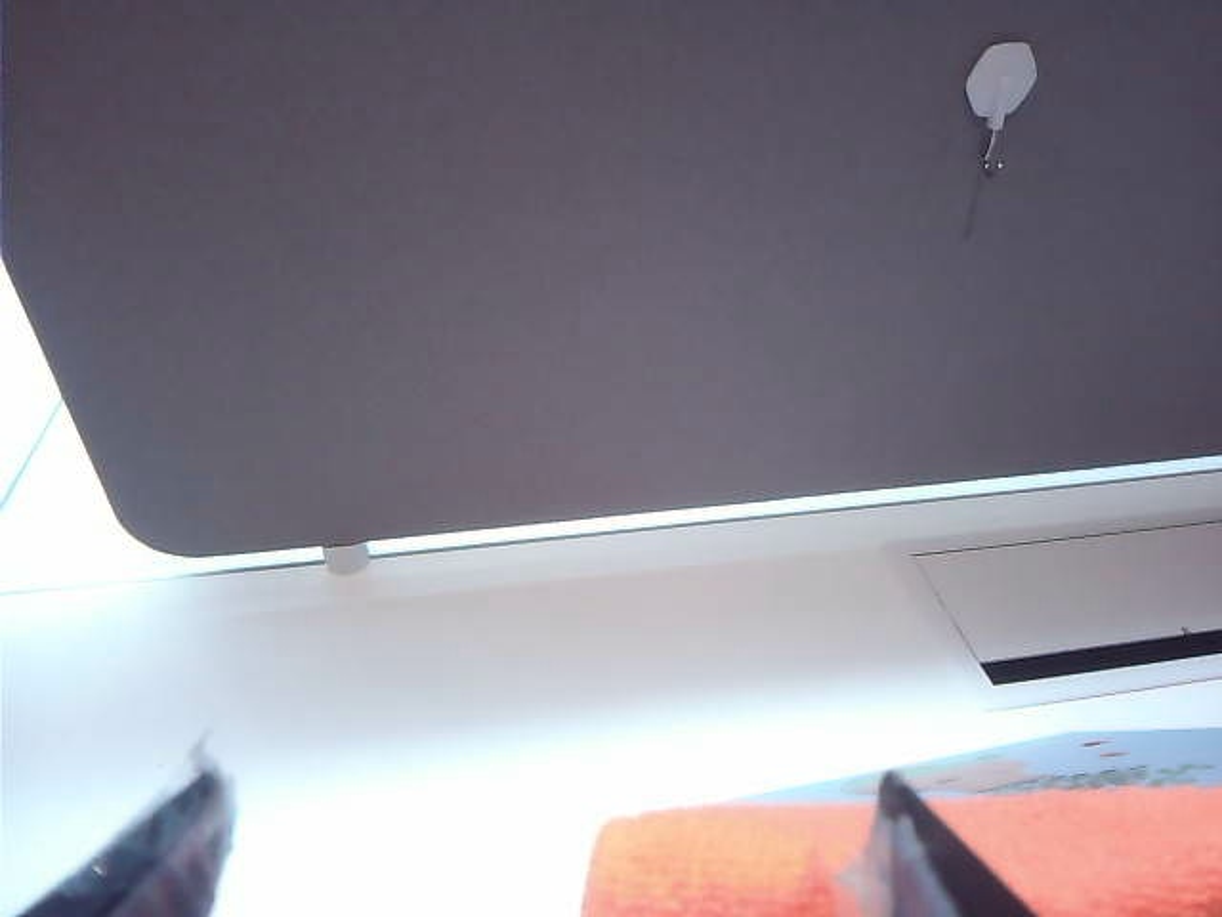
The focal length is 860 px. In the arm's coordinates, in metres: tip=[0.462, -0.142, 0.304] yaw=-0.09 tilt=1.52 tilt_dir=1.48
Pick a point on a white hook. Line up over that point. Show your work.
White hook: at (999, 83)
Going straight down, the gripper lands: below the image
Error right in the image ~ 0.165 m
Error up in the image ~ 0.341 m
Image right, in the arm's axes = (cos(yaw), sin(yaw)) = (cos(-0.09), sin(-0.09)) = (0.996, -0.090)
Image up, in the arm's axes = (-sin(yaw), cos(yaw)) = (0.090, 0.996)
Move = error right * image right + error up * image up = 0.165 * (0.996, -0.090) + 0.341 * (0.090, 0.996) = (0.195, 0.325) m
Target = tip + move = (0.462, -0.142) + (0.195, 0.325) = (0.657, 0.183) m
Distance to move = sqrt(0.195**2 + 0.325**2) = 0.379 m
Lined up before the move (within 0.02 m)? 0.379 >= 0.02, so no
